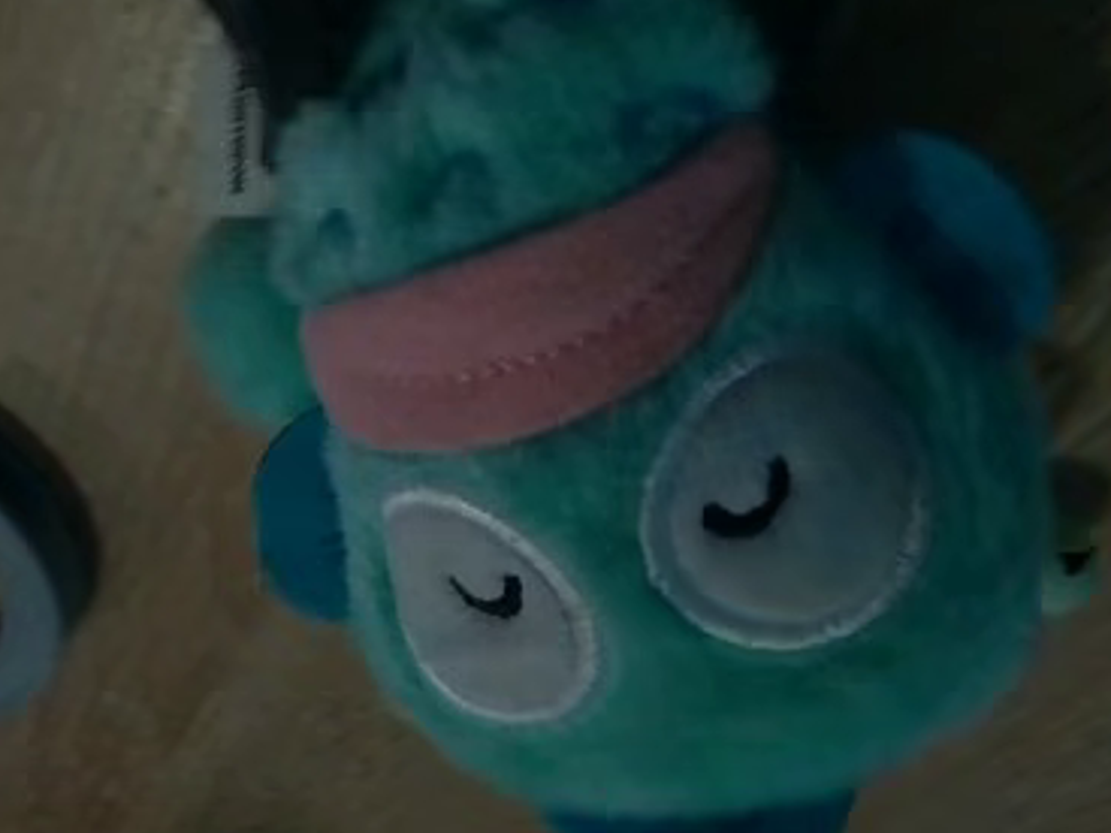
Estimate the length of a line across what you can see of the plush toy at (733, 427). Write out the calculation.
True size ≈ 7.2 cm
Endpoints: (364, 51), (996, 695)
Apparent size = sqrt((996 - 364)^2 + (695 - 51)^2) = 902 px
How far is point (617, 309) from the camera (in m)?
0.08
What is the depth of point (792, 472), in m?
0.08
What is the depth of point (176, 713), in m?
0.20
